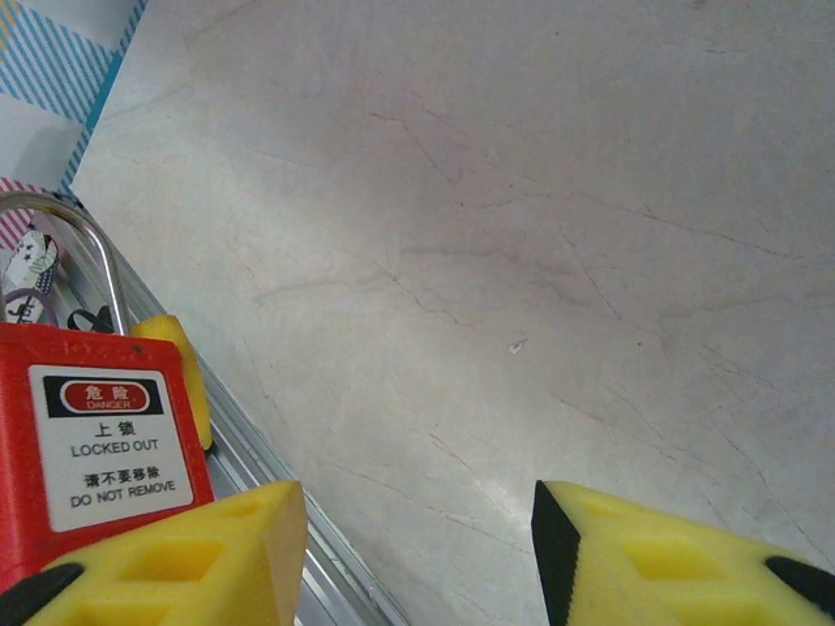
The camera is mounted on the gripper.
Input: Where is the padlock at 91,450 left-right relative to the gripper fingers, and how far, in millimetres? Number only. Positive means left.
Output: 59
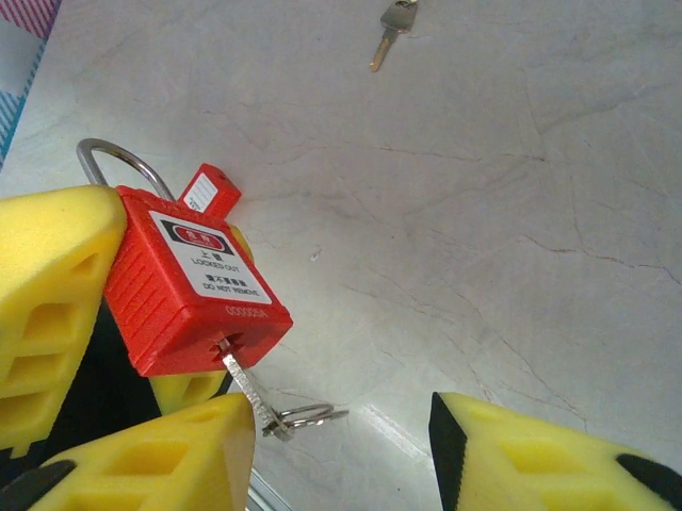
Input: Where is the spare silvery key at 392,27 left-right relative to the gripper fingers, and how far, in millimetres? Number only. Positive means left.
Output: -37
